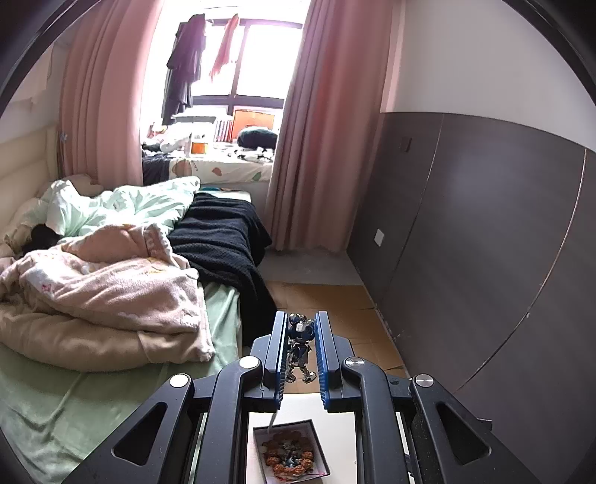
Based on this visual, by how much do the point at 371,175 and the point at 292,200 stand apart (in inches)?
23.26

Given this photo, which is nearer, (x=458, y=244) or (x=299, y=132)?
(x=458, y=244)

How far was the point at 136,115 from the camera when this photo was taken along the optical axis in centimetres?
105.0

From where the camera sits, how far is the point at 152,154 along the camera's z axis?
1441 millimetres

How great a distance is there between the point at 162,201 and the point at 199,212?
20.2 cm

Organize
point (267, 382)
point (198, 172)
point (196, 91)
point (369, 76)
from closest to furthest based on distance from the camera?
1. point (267, 382)
2. point (369, 76)
3. point (198, 172)
4. point (196, 91)

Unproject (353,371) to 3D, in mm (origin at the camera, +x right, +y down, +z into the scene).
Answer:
(19, 41, 74)

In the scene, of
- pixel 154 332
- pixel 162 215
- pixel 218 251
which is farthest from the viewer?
pixel 162 215

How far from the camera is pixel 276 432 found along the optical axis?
0.321 metres

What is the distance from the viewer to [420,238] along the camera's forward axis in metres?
1.000

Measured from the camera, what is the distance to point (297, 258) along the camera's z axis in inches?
67.37

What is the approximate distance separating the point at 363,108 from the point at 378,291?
1.194m

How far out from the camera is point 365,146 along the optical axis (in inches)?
53.92

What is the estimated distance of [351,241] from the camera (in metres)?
1.799

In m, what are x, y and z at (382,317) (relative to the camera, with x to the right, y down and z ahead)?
(0.496, 0.350, 1.280)

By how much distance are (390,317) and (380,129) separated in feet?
4.012

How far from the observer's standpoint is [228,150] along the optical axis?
166.4 cm

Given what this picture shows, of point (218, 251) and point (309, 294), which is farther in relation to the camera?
point (309, 294)

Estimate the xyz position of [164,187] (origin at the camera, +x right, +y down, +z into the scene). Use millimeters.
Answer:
(-766, -402, 1091)

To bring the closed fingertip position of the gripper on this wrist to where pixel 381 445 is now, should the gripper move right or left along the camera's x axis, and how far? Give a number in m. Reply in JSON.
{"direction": "right", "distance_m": 0.021}

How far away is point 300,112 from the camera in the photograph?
1.192m

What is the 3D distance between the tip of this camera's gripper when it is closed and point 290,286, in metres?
1.309

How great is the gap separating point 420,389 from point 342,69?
1.628 meters

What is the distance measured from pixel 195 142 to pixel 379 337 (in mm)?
1924

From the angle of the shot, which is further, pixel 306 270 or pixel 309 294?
pixel 306 270

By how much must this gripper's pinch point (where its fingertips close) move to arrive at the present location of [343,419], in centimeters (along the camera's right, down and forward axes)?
(8.9, 29.2, 24.9)

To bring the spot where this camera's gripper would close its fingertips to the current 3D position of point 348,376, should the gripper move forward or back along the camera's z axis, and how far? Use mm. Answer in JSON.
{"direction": "back", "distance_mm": 55}
